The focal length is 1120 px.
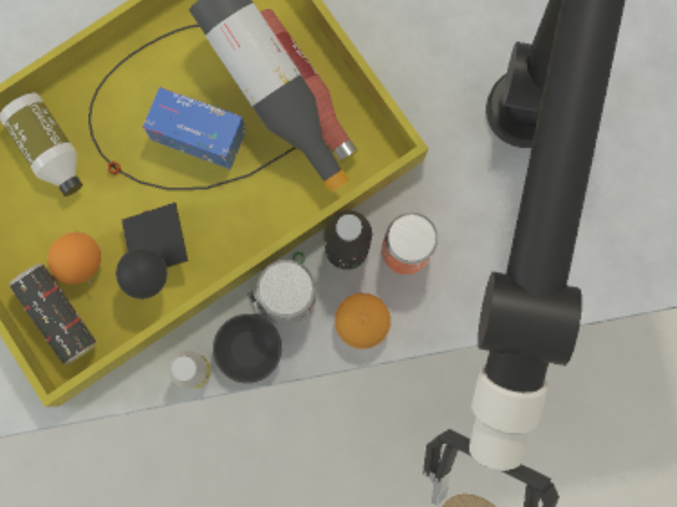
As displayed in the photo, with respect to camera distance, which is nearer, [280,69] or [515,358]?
[515,358]

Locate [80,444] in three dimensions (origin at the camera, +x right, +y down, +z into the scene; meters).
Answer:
(-0.483, 0.358, 2.090)

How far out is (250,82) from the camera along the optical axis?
1.433 metres

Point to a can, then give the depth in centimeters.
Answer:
(53,314), 145.4 centimeters

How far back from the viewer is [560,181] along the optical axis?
3.702ft

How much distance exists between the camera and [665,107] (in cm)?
156.5

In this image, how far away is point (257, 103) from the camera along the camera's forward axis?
4.737 ft

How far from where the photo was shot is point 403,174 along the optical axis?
1545 mm

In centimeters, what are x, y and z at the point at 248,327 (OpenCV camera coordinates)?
(-12.2, 9.9, 151.2)

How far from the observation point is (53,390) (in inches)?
58.25

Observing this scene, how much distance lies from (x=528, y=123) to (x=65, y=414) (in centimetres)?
73.2

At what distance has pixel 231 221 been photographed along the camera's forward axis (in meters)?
1.536

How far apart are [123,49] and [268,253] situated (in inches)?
14.76

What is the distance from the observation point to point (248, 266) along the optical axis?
145.6 centimetres

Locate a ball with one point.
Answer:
(141,273)

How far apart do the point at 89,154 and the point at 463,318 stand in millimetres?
562

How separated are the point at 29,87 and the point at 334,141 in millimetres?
431
